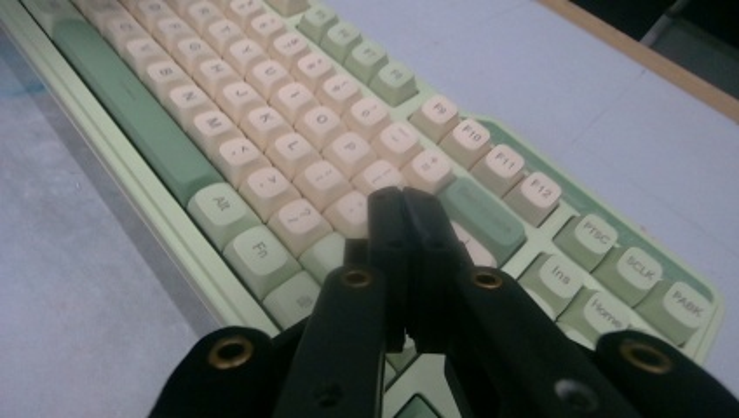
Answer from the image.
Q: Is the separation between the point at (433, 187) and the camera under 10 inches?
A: Yes.
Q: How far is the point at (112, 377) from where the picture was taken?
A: 4.8 inches or so.
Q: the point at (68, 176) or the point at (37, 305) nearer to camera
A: It's the point at (37, 305).
